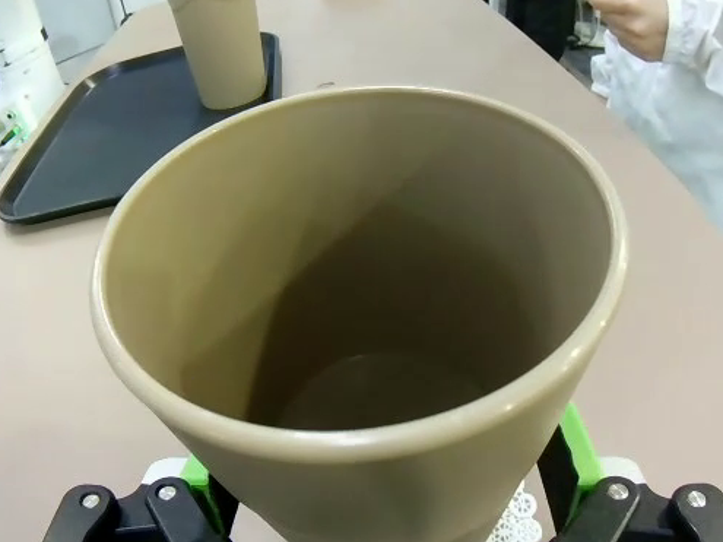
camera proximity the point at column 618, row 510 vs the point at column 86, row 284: the point at column 618, row 510
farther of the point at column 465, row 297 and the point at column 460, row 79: the point at column 460, row 79
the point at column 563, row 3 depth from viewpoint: 80.9 inches
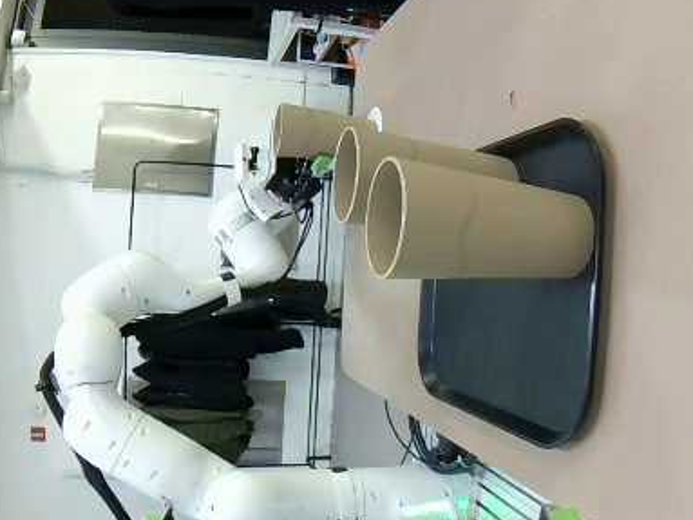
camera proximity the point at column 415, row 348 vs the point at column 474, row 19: the point at column 474, row 19
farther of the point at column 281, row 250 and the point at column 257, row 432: the point at column 257, row 432
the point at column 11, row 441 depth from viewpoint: 153.8 inches
